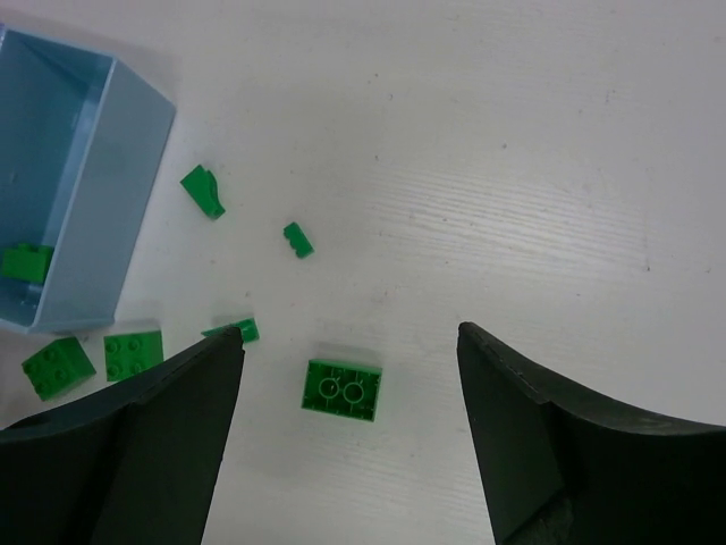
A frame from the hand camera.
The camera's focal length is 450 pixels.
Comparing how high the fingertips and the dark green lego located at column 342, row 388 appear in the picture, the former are higher.
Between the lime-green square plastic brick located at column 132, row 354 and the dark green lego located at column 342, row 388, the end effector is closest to the dark green lego.
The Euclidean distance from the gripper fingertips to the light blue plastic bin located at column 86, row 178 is 20 centimetres.
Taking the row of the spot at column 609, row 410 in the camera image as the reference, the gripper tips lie above it.
